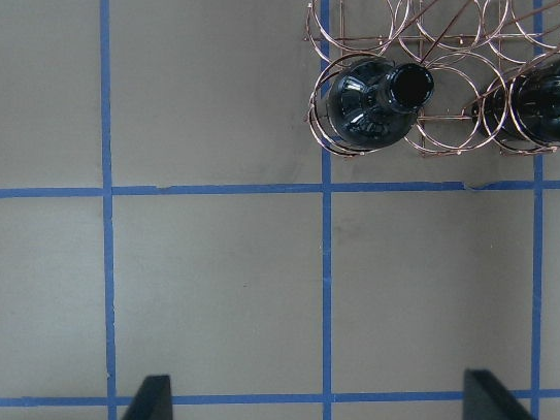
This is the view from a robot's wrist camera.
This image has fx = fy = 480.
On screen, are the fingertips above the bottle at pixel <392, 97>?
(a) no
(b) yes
a
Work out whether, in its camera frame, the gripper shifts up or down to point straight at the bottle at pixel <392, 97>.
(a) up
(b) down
a
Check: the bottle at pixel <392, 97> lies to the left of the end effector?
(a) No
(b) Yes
a
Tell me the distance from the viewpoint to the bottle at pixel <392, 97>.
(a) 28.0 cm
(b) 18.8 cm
a
